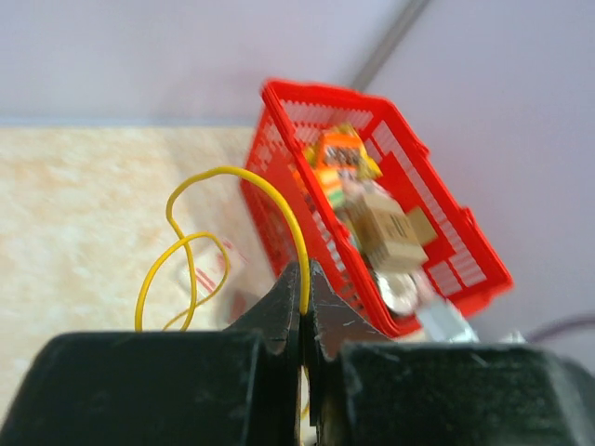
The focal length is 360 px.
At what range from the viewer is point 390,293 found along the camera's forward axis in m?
0.64

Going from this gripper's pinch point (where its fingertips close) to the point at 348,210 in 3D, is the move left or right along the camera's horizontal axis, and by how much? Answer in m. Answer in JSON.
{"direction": "right", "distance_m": 0.089}

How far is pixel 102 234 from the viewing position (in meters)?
0.57

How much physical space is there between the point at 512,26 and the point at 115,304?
0.83m

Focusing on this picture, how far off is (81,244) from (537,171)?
79.6 centimetres

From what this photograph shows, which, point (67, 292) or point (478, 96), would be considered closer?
point (67, 292)

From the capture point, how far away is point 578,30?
598 millimetres

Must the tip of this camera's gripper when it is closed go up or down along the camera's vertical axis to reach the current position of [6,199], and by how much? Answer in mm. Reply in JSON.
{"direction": "up", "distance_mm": 55}

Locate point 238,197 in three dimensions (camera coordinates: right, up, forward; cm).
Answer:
(-13.1, 5.3, 74.4)

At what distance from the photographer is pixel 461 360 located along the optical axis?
3.2 centimetres

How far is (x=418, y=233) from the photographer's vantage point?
0.70 m

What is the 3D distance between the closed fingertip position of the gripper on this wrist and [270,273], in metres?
0.54

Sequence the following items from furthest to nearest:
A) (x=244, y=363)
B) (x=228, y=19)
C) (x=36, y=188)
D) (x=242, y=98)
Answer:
(x=242, y=98)
(x=228, y=19)
(x=36, y=188)
(x=244, y=363)

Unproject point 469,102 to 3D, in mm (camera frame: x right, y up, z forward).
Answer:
(350, 253, 753)

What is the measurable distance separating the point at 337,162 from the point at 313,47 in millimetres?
265

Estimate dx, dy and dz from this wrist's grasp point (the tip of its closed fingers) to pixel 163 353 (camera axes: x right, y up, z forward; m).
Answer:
(-0.014, 0.007, -0.116)

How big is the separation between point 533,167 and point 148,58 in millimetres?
730

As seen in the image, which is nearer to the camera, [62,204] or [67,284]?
[67,284]

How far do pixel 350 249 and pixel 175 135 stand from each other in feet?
1.62

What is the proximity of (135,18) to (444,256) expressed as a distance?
0.66m

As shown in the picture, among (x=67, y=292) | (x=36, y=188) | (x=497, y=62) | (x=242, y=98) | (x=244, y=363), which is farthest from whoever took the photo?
(x=242, y=98)

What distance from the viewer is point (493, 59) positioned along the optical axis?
0.70 m

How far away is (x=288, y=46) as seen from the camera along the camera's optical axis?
762mm

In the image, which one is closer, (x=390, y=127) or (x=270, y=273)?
(x=270, y=273)

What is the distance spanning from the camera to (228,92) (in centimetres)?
79.1

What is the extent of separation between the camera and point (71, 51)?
22.03 inches

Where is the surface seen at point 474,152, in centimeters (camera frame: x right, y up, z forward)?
(36.3, 14.9, 76.2)
